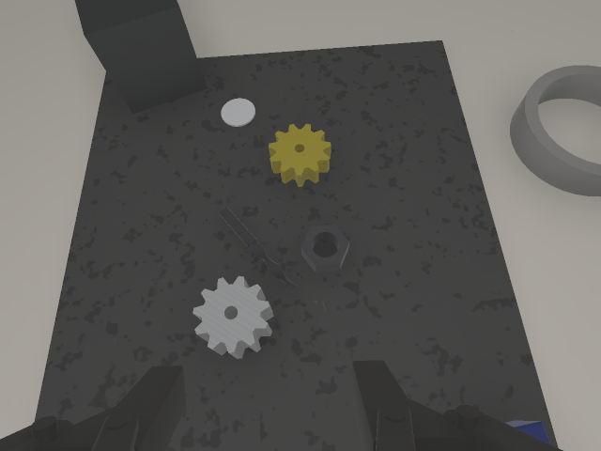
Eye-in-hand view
[request] Quick one: depth of the spot at pixel [264, 376]? No need to be exact.
[reply] Looks like 0.23 m.
[request] Quick one: depth of the gear @ [236, 328]? No need to be exact.
[reply] Looks like 0.22 m.
[request] Quick one: depth of the coin @ [238, 112]? No need to be exact.
[reply] Looks like 0.31 m.
[request] Quick one: depth of the spot at pixel [208, 69]? No need to be exact.
[reply] Looks like 0.33 m.
[request] Quick one: depth of the spot at pixel [464, 54]? No need to be exact.
[reply] Looks like 0.33 m.
[request] Quick one: depth of the spot at pixel [186, 202]? No need to be exact.
[reply] Looks like 0.28 m.
[request] Under 0.4 m from the camera, the spot at pixel [566, 301]? Reply YES or NO.
[reply] YES
